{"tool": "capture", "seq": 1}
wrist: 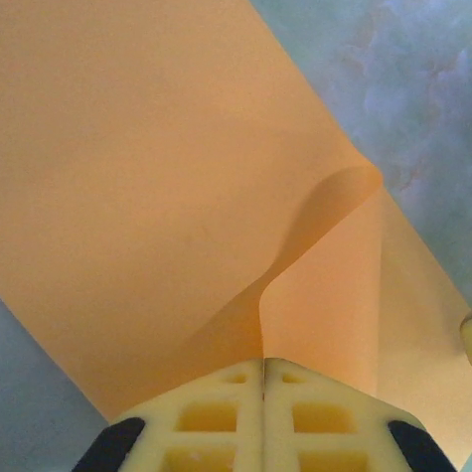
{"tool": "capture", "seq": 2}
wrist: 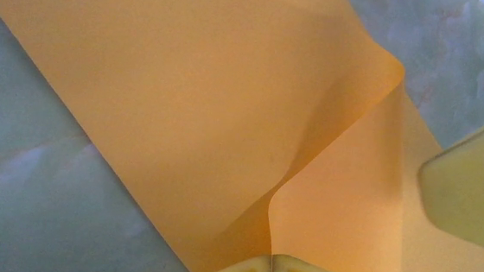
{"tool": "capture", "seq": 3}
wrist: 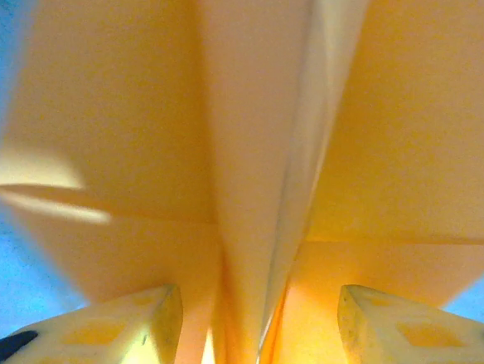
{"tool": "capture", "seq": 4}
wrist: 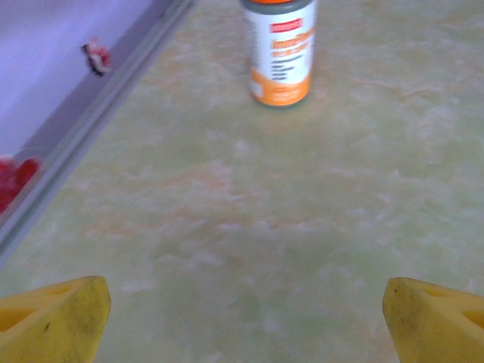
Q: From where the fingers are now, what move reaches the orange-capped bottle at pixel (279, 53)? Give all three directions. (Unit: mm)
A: right: 23, up: 49, forward: 164
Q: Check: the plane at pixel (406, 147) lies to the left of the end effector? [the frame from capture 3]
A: no
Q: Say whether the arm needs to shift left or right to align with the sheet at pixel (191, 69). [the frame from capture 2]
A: left
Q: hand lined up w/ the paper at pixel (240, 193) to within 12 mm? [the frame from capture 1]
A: no
